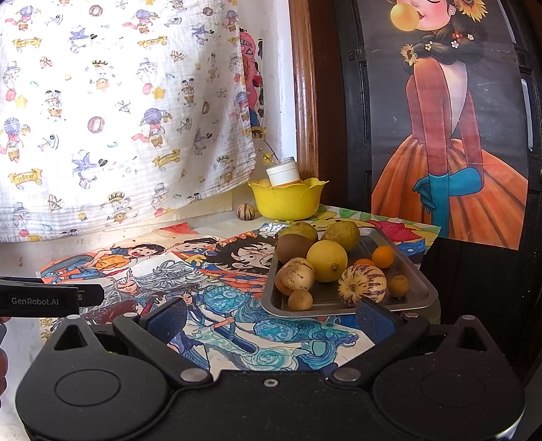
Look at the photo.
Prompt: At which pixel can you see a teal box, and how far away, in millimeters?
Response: I'd need a view that shows the teal box, and this one doesn't.

Prompt: Any yellow lemon in view?
Response: yes

Prompt: Using depth, how far is point (421,188) from the yellow bowl at (286,201) (millimeters)? No need to be exact. Reply in plain English.
Response: I get 512 millimetres.

Prompt: Which has the larger depth value, point (292,364) or point (169,333)? Reply in plain English.
Response: Point (292,364).

